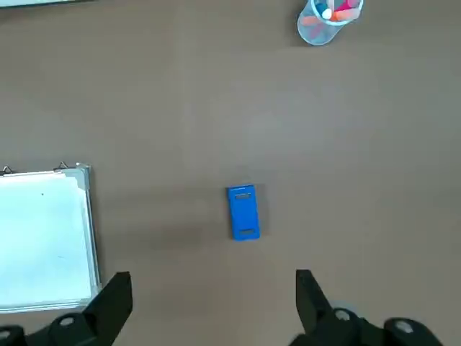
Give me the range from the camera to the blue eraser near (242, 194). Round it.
55 centimetres
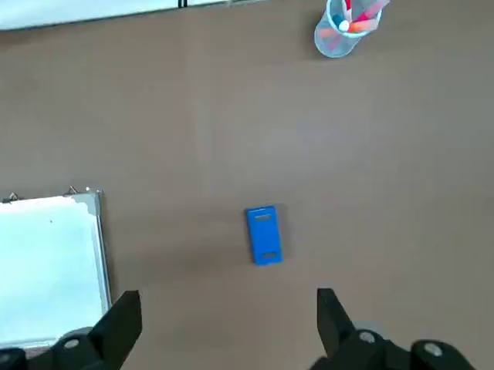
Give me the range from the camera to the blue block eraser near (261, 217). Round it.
55 centimetres
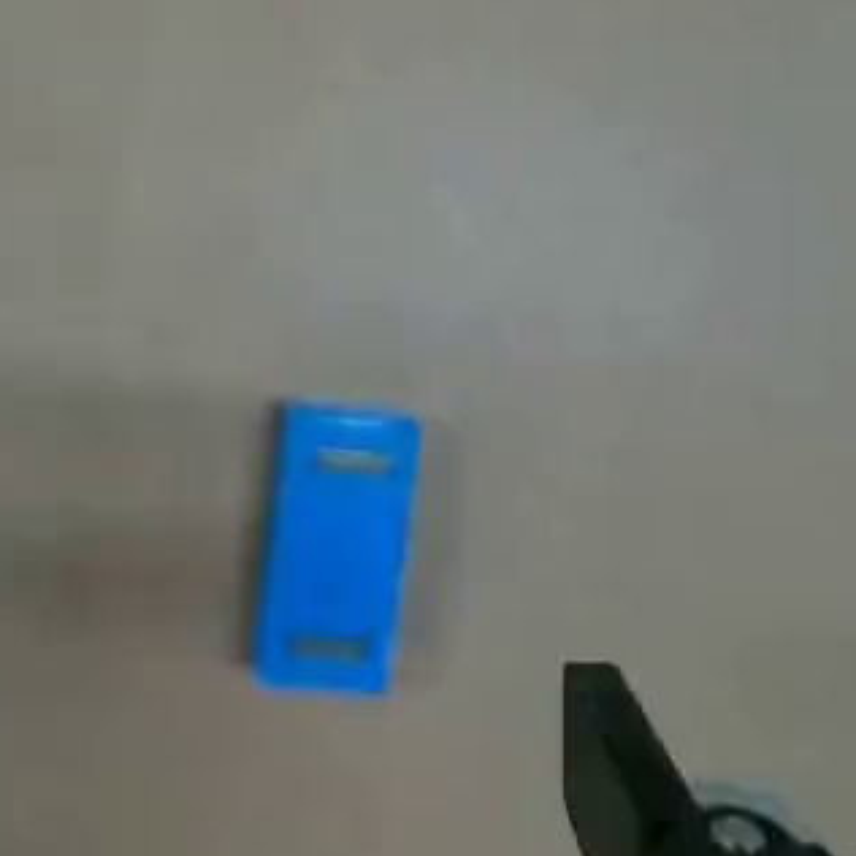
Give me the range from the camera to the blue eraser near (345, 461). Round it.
39 centimetres
